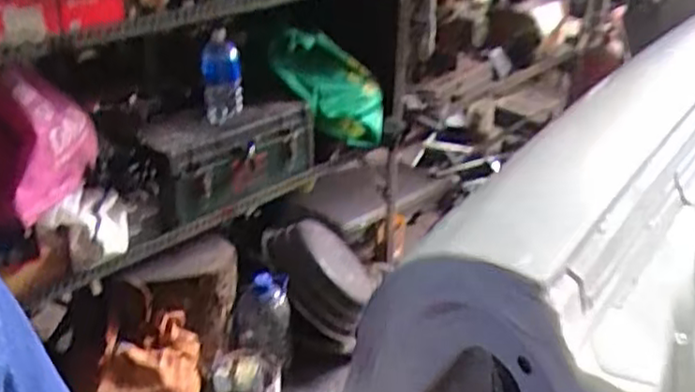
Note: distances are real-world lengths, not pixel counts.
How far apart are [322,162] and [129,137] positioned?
0.57 meters

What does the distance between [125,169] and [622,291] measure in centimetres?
133.9

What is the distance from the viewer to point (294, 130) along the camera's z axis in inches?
68.99

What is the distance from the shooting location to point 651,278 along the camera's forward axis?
0.31 meters

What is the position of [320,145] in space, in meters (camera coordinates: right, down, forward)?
(-0.072, -0.136, 1.897)

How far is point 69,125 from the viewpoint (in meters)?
1.37

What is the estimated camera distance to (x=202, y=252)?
1.62 m

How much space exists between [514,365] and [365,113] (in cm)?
148.4

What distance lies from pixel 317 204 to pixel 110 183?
38.62 inches

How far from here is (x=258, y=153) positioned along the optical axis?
1642 mm

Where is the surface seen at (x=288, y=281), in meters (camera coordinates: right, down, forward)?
(-0.154, 0.222, 1.819)

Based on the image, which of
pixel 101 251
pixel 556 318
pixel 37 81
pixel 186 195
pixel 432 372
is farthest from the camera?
pixel 186 195

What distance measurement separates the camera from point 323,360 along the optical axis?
1.98 metres

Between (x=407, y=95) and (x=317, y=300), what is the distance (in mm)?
681

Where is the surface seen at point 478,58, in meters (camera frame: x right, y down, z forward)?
(0.455, -0.477, 2.437)

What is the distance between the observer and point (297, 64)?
5.702 ft

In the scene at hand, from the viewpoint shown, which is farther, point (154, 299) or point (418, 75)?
point (418, 75)

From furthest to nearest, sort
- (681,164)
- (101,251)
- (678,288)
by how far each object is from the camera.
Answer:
1. (101,251)
2. (681,164)
3. (678,288)

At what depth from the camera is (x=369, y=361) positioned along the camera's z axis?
45.8 cm

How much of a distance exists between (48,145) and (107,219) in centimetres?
19.7

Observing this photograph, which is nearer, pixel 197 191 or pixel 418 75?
pixel 197 191

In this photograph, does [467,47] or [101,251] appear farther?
[467,47]

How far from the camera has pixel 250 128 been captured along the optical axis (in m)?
1.65
